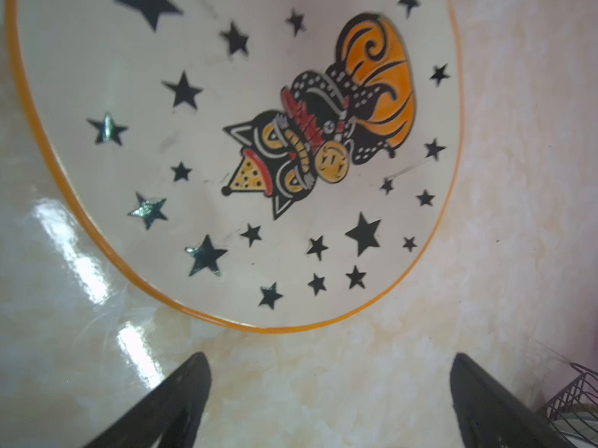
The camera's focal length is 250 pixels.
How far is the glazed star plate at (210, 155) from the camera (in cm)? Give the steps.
Actual size ≈ 21.9 cm
Opposite edges: (48, 166), (458, 166)
Size in the image = 458 - 48 = 410 px
Distance from the camera = focal length × actual size / size in the image = 250 × 21.9 / 410 = 13.4 cm
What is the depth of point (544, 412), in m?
0.41
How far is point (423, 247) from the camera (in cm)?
18.6
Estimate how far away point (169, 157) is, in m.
0.11
